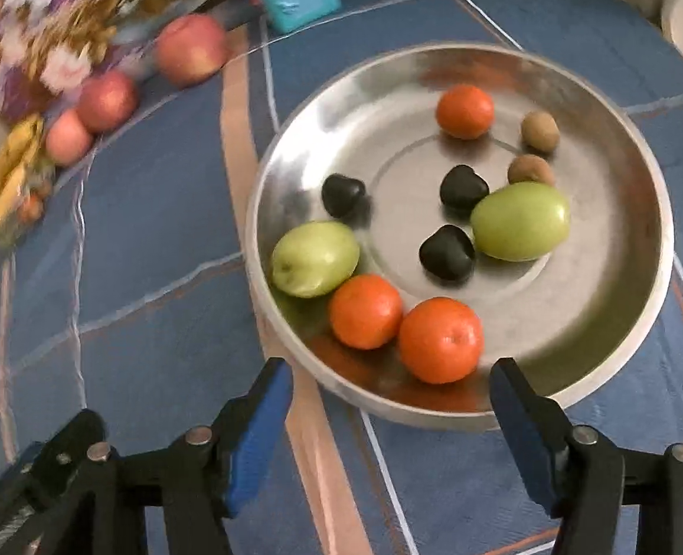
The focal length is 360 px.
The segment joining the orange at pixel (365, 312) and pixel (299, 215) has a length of 8.2 centimetres.
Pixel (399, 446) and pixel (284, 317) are 8.6 centimetres apart.
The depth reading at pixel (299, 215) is 21.7 centimetres.
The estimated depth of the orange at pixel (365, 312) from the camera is 16.6 centimetres.
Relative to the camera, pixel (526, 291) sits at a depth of 17.3 centimetres.
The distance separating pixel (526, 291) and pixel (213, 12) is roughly 43.4 centimetres.
